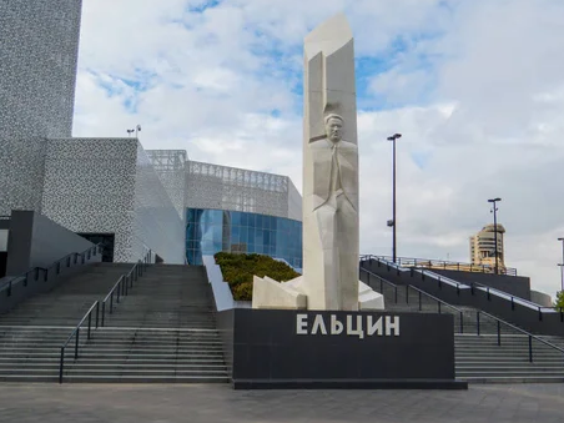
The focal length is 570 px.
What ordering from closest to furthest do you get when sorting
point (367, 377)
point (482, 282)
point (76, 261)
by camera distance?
1. point (367, 377)
2. point (76, 261)
3. point (482, 282)

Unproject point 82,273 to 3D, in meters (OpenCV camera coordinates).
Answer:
(-8.23, 2.59, 23.60)

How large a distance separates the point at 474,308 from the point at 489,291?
34.3 inches

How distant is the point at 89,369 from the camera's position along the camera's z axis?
39.3 ft

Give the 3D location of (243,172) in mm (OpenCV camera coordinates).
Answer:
(-3517, -3540, 53222)

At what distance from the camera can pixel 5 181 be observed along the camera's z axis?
93.7 feet

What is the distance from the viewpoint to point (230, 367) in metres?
11.8

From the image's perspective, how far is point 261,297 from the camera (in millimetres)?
13472

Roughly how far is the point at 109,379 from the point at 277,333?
3588mm

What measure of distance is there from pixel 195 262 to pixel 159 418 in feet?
143

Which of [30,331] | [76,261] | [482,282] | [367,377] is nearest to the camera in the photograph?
[367,377]

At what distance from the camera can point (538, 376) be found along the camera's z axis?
13893mm

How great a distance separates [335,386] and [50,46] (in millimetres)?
30324

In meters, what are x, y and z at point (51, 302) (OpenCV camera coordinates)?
(-7.15, 2.83, 17.67)

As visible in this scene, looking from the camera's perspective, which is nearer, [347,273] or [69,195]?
[347,273]

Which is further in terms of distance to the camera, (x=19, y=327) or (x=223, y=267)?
(x=223, y=267)

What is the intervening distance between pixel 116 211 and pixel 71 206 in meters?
2.62

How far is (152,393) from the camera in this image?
33.0 feet

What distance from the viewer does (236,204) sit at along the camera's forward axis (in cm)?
5221

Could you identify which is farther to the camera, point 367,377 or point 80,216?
point 80,216

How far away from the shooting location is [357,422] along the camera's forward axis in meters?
7.57

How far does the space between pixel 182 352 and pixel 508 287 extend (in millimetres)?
22052

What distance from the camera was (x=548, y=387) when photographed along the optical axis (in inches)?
495
